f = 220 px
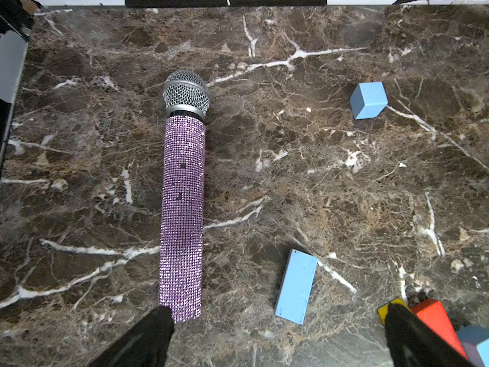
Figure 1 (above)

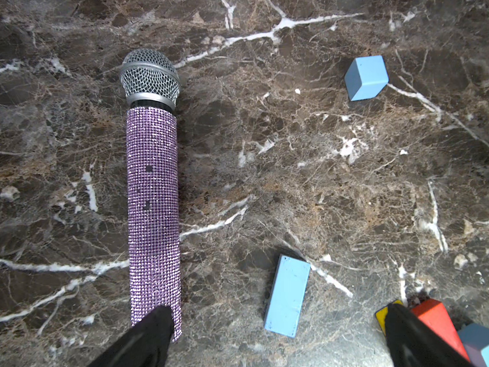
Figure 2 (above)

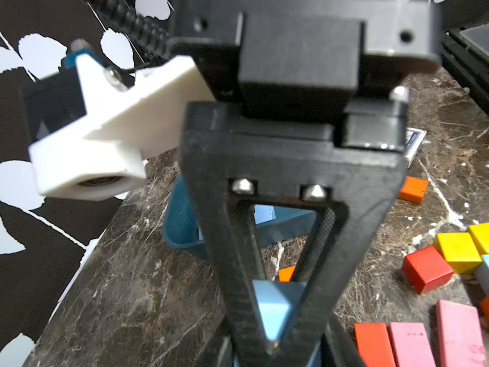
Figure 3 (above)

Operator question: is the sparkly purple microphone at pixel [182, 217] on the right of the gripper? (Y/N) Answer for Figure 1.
N
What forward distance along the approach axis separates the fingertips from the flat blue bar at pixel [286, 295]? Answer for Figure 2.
0.072 m
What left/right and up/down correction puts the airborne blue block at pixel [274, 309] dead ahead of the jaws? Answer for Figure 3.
0.000 m left / 0.021 m up
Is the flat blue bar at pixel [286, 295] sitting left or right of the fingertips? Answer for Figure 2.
Right
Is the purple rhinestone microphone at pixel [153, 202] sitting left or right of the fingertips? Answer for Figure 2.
Left
